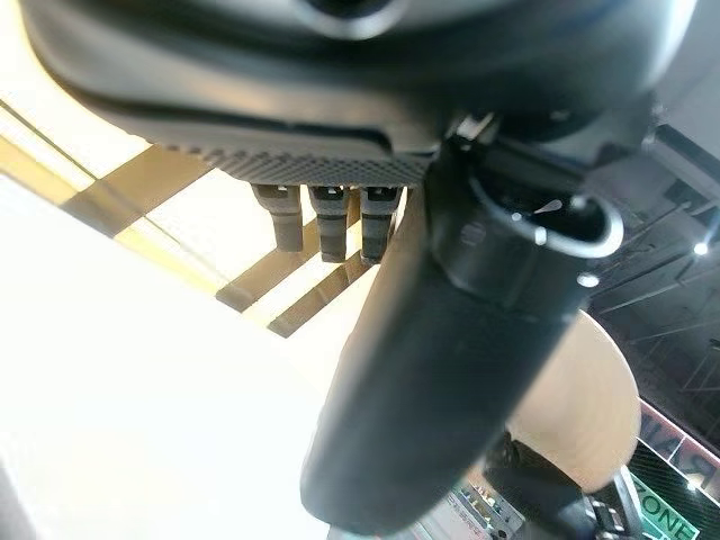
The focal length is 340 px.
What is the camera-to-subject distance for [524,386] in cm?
6.7

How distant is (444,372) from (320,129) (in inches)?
1.92

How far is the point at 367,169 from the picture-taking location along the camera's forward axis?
69 millimetres

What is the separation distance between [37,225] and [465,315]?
548 millimetres

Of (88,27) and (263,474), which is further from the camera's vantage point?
(263,474)

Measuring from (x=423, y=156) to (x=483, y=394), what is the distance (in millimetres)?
46

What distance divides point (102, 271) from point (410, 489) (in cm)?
54.2

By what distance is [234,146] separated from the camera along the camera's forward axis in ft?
0.206

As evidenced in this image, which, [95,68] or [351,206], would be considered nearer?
[95,68]

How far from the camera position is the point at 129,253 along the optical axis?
1.927 ft

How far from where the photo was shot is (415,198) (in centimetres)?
6.3

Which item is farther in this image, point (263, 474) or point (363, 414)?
point (263, 474)

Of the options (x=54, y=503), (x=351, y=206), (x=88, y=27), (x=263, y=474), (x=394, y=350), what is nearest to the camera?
(x=88, y=27)

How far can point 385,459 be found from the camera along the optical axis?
0.255 feet

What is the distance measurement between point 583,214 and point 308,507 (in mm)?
98

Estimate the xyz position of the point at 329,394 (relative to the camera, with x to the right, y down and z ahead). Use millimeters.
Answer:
(-12, 26, 83)

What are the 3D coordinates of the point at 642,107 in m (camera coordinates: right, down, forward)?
(0.037, -0.025, 0.048)

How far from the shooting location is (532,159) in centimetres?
5.7

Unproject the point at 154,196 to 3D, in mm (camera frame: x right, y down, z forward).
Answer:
(-417, -168, 642)

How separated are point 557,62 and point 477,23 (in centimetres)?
1.3

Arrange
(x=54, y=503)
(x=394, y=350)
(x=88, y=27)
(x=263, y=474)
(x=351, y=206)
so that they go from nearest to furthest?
1. (x=88, y=27)
2. (x=394, y=350)
3. (x=351, y=206)
4. (x=54, y=503)
5. (x=263, y=474)

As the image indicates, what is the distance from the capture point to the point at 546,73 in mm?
49

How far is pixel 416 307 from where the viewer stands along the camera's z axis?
0.199ft
